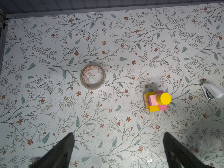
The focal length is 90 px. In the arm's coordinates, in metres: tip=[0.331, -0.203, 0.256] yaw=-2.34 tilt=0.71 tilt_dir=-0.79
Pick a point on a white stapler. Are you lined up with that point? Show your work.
White stapler: at (211, 90)
Going straight down, the gripper lands at: (116, 117)
Offset right in the image ≈ 0.327 m
Offset up in the image ≈ 0.085 m
Image right, in the arm's axes = (cos(yaw), sin(yaw)) = (cos(-2.34), sin(-2.34)) = (-0.696, -0.718)
Image up, in the arm's axes = (-sin(yaw), cos(yaw)) = (0.718, -0.696)
Move = offset right × image right + offset up × image up = 0.327 × (-0.696, -0.718) + 0.085 × (0.718, -0.696) = (-0.167, -0.294) m
New position = tip + move = (0.331, -0.203) + (-0.167, -0.294) = (0.164, -0.497) m
Length of the move = √((-0.167)² + (-0.294)²) = 0.338 m
Lined up (within 0.02 m)? 0.338 ≥ 0.02, so no
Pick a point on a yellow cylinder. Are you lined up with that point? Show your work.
Yellow cylinder: at (163, 98)
Going straight down, the gripper lands at: (116, 117)
Offset right in the image ≈ 0.128 m
Offset up in the image ≈ 0.053 m
Image right, in the arm's axes = (cos(yaw), sin(yaw)) = (cos(-2.34), sin(-2.34)) = (-0.696, -0.718)
Image up, in the arm's axes = (-sin(yaw), cos(yaw)) = (0.718, -0.696)
Move = offset right × image right + offset up × image up = 0.128 × (-0.696, -0.718) + 0.053 × (0.718, -0.696) = (-0.051, -0.129) m
New position = tip + move = (0.331, -0.203) + (-0.051, -0.129) = (0.280, -0.332) m
Length of the move = √((-0.051)² + (-0.129)²) = 0.139 m
Lined up (within 0.02 m)? 0.139 ≥ 0.02, so no
